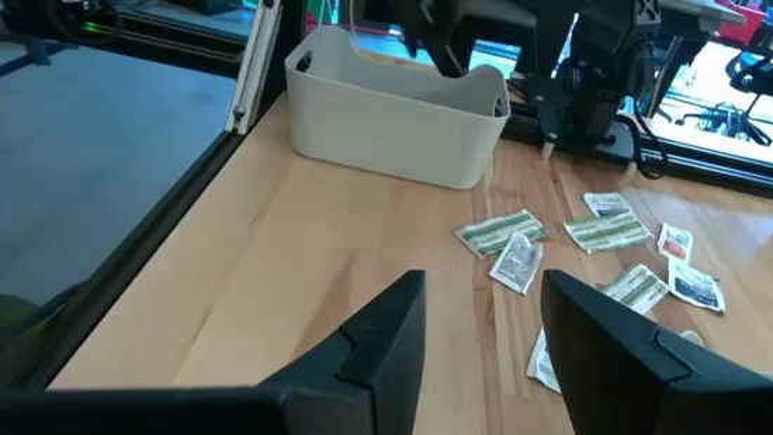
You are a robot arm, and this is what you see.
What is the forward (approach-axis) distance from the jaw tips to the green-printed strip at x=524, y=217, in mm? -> 298 mm
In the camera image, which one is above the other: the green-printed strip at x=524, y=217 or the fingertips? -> the green-printed strip at x=524, y=217
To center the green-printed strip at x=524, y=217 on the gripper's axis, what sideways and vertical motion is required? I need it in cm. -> 6.2 cm to the right and 10.1 cm down
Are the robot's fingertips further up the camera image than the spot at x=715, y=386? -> yes
